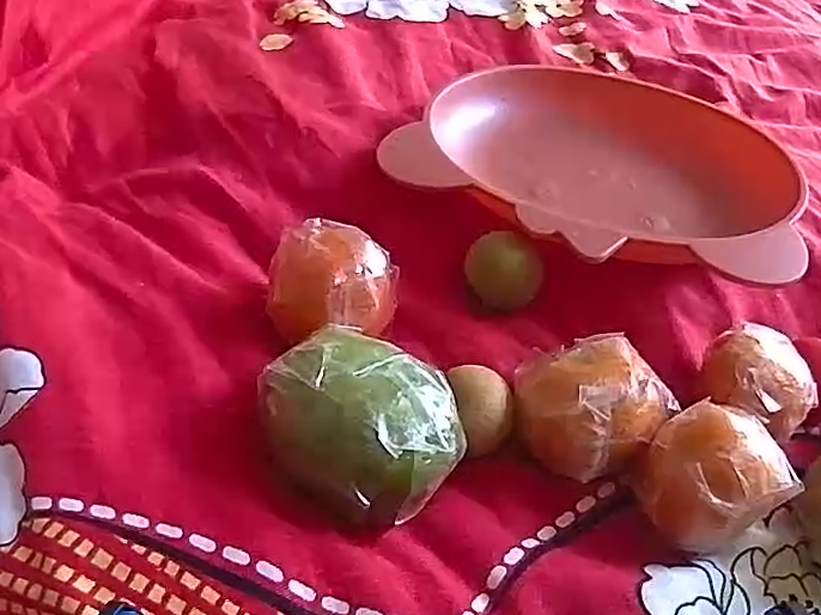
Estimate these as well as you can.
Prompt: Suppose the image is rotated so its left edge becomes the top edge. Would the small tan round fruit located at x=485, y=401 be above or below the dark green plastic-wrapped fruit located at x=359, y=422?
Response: Below.

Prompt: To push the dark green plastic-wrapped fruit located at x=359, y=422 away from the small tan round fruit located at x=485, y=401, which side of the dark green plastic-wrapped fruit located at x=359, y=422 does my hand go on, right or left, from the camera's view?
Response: Right.

